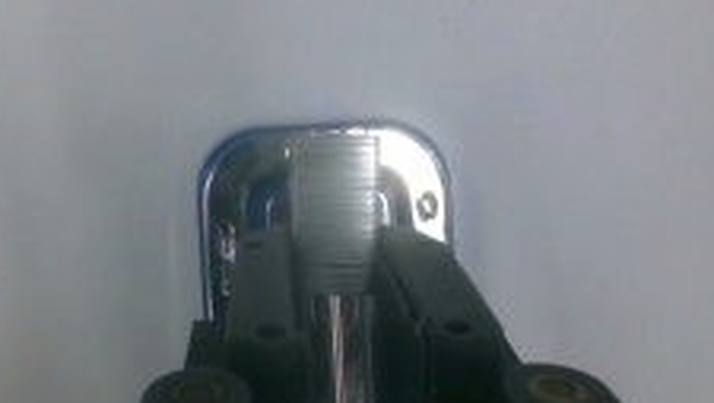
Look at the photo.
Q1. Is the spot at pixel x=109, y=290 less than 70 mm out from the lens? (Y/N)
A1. N

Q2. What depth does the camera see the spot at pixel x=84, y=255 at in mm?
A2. About 160 mm.

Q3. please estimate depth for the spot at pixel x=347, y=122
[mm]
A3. Close to 168 mm.

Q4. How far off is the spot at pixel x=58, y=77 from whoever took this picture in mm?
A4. I'd estimate 162 mm.

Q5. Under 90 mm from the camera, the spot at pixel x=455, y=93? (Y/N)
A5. N

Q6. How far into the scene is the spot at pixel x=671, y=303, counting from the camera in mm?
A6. Estimated at 172 mm.

